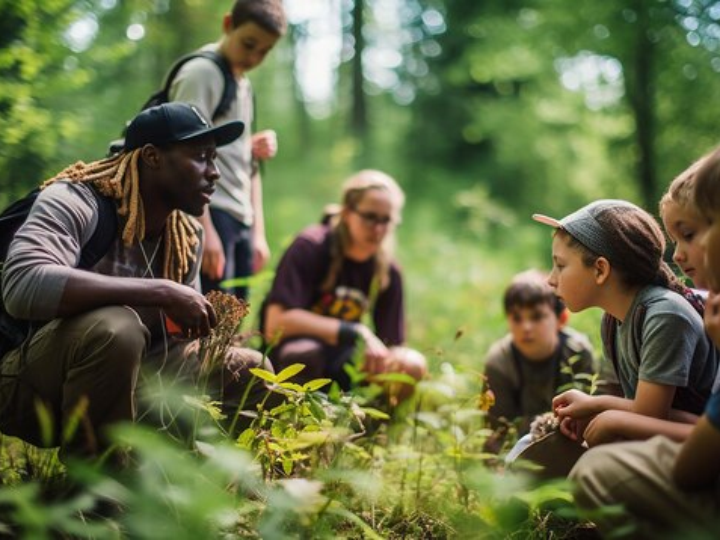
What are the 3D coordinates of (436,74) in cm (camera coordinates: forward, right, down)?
(1605, 181, -459)

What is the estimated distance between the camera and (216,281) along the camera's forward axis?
357 cm

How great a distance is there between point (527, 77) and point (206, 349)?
13.9 metres

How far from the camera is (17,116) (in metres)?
4.48

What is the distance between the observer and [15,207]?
2.44 metres

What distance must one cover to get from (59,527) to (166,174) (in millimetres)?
1265

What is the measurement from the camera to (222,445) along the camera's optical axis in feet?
5.53

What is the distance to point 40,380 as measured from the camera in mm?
2278

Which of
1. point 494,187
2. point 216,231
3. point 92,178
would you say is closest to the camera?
point 92,178

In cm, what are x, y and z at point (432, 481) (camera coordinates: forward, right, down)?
(275, 29, 85)

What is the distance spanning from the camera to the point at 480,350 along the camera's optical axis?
5.51m

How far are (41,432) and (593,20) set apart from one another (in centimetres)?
852

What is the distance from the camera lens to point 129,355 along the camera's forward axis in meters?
2.19

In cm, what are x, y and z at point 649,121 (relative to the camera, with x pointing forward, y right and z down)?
(882, 376, -193)

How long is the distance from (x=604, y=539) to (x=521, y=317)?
193 centimetres

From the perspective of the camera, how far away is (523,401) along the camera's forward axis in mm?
3782

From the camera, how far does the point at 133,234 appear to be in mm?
2559

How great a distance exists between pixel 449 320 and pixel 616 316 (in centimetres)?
426

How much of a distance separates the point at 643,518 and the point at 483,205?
777 centimetres

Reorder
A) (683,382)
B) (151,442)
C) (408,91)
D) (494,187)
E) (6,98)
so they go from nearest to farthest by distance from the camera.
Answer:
(151,442) < (683,382) < (6,98) < (494,187) < (408,91)

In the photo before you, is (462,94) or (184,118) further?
(462,94)

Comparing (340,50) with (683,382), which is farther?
(340,50)

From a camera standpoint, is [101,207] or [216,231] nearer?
[101,207]
